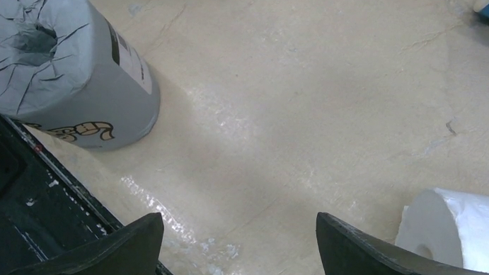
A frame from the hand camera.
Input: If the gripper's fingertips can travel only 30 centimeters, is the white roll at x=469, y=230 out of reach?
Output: no
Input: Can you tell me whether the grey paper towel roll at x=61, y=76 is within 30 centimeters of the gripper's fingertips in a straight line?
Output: yes
